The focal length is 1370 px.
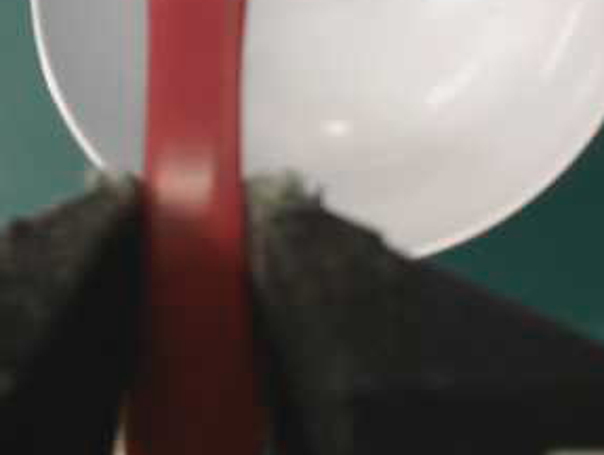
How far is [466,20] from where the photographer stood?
1.281ft

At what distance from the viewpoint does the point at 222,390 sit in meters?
0.157

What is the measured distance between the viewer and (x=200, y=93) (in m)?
0.162

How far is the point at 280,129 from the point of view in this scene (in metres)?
0.394

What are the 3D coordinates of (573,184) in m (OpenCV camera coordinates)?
(0.076, -0.012, 0.391)

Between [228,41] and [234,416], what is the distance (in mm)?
44

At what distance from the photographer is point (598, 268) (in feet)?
1.268

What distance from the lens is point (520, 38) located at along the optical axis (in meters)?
0.378

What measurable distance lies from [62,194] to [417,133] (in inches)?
4.24

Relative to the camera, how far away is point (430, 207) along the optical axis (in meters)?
0.357

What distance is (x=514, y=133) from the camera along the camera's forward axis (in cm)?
36.0

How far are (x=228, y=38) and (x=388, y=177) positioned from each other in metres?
0.217

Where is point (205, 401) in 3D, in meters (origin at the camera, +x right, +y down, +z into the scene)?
(-0.011, 0.020, 0.157)

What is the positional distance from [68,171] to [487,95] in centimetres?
12.6

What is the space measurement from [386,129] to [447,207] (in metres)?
0.046

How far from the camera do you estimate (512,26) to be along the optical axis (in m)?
0.382

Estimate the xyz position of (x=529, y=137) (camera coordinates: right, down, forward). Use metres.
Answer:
(0.058, -0.023, 0.351)
